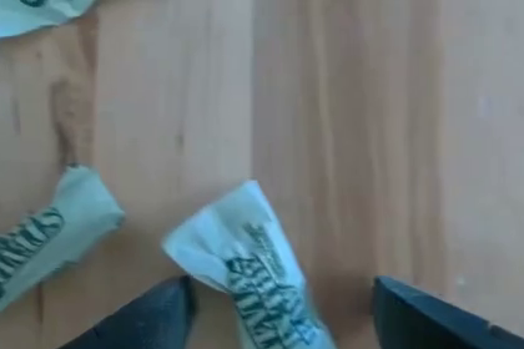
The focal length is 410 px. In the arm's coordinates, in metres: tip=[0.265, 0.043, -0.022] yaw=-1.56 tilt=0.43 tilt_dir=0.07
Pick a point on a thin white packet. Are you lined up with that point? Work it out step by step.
Thin white packet: at (227, 246)
Going straight down, the gripper lands at: (287, 290)
Gap right in the image ≈ -0.016 m
Gap up in the image ≈ 0.012 m
Image right, in the arm's axes = (cos(yaw), sin(yaw)) = (cos(-1.56), sin(-1.56)) = (0.011, -1.000)
Image up, in the arm's axes = (-sin(yaw), cos(yaw)) = (1.000, 0.011)
Move = gap right × image right + gap up × image up = -0.016 × (0.011, -1.000) + 0.012 × (1.000, 0.011) = (0.012, 0.016) m
Goal = tip + move = (0.265, 0.043) + (0.012, 0.016) = (0.277, 0.059) m
Distance to move = √(0.012² + 0.016²) = 0.02000 m
Lined up (within 0.02 m)? 0.02000 ≥ 0.02, so no
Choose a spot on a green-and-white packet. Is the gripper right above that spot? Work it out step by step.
Green-and-white packet: at (24, 16)
Going straight down, the gripper lands at: (287, 290)
Gap right in the image ≈ -0.072 m
Gap up in the image ≈ 0.076 m
Image right, in the arm's axes = (cos(yaw), sin(yaw)) = (cos(-1.56), sin(-1.56)) = (0.011, -1.000)
Image up, in the arm's axes = (-sin(yaw), cos(yaw)) = (1.000, 0.011)
Move = gap right × image right + gap up × image up = -0.072 × (0.011, -1.000) + 0.076 × (1.000, 0.011) = (0.075, 0.073) m
Goal = tip + move = (0.265, 0.043) + (0.075, 0.073) = (0.340, 0.116) m
Distance to move = √(0.075² + 0.073²) = 0.105 m
Lined up (within 0.02 m)? 0.105 ≥ 0.02, so no
